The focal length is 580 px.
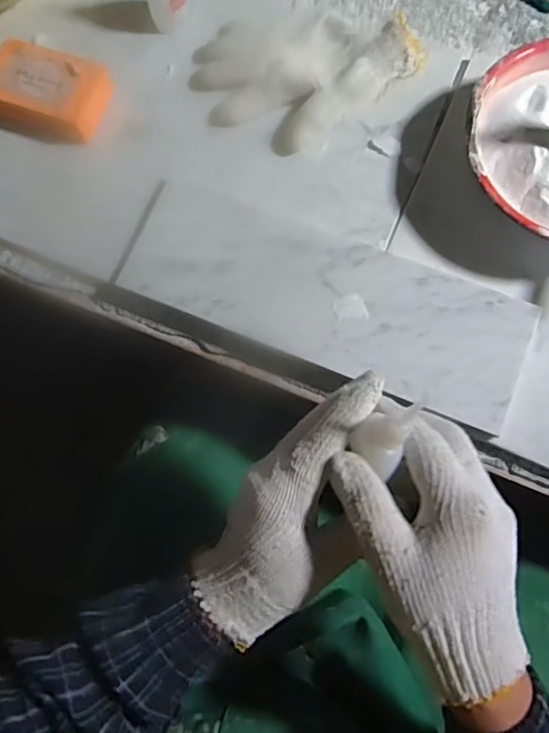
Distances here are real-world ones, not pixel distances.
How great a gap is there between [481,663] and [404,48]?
17.02 inches

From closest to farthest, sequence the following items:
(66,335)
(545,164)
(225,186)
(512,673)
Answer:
(512,673)
(545,164)
(225,186)
(66,335)

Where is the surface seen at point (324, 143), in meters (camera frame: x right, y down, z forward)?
(0.041, -0.183, 0.464)

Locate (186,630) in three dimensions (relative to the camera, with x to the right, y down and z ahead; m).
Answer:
(-0.050, 0.150, 0.338)

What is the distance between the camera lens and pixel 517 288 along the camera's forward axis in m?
0.435

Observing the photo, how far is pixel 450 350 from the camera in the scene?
422 mm

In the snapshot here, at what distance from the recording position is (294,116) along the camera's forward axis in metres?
0.453

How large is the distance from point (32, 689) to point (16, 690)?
0.049ft

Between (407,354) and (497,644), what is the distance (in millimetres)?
196

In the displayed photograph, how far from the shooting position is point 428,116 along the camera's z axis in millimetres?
470

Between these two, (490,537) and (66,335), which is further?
(66,335)

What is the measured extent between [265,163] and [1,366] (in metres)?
0.692

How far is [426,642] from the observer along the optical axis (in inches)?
11.51

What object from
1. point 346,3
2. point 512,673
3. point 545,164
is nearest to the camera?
point 512,673

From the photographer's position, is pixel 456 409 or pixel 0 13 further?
pixel 0 13

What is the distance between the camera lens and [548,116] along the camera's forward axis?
41.6cm

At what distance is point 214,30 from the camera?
0.484 m

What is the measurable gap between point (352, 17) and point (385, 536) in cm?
41.9

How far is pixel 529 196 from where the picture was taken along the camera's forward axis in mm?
415

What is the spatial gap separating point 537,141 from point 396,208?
0.358 feet

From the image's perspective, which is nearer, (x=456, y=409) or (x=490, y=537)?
(x=490, y=537)

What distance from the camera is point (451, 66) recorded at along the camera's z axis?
48.1 cm

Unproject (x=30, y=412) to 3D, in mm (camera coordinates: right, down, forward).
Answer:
(-427, 80, 1009)
